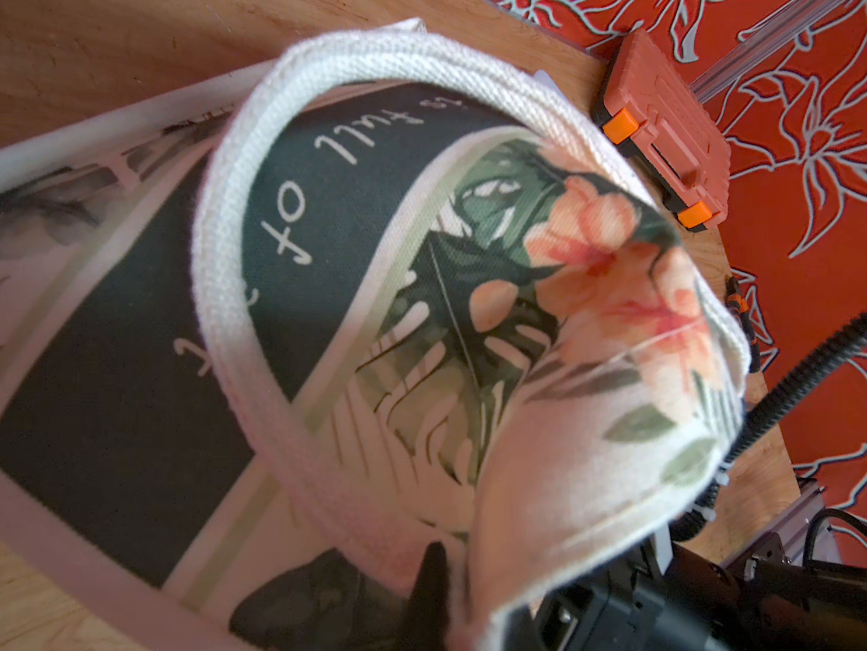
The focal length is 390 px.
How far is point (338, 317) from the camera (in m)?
0.128
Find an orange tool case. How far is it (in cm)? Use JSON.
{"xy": [650, 115], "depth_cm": 55.9}
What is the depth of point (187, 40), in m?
0.296
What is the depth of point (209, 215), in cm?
11.6
